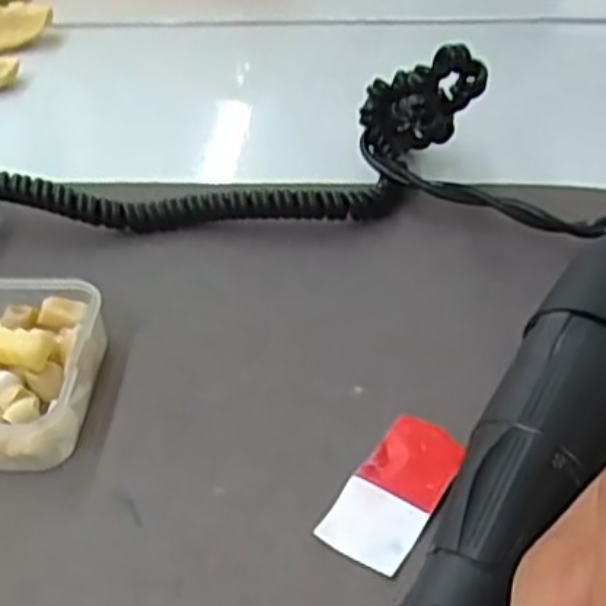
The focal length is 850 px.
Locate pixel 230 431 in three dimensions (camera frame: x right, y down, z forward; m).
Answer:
(-0.019, 0.033, 0.220)

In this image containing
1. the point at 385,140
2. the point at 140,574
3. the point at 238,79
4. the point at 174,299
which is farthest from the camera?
the point at 238,79

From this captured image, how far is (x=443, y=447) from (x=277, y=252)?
0.093 m

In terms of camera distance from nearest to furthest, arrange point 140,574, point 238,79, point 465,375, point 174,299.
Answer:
point 140,574 < point 465,375 < point 174,299 < point 238,79

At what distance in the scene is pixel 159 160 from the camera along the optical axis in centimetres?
48.4

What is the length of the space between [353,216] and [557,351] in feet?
0.337

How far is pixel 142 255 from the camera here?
276 millimetres

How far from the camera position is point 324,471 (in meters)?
0.210

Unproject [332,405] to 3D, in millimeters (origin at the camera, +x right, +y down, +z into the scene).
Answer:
(8, 27, 228)

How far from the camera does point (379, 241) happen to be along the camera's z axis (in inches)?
11.00

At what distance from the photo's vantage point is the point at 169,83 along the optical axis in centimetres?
44.3

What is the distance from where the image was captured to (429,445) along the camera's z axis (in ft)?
0.697

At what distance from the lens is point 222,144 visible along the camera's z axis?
469 mm

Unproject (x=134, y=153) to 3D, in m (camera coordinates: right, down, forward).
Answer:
(-0.095, -0.084, 0.481)

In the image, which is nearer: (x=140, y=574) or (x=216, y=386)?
(x=140, y=574)

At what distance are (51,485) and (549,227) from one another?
164mm

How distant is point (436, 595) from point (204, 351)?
0.104 m

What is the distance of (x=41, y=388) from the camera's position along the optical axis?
0.227 meters

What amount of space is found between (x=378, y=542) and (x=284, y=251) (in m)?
0.110

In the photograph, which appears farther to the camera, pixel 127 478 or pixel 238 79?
pixel 238 79

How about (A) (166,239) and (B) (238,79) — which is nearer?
(A) (166,239)

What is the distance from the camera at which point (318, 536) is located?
196 mm

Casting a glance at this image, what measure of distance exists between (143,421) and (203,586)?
0.052 meters
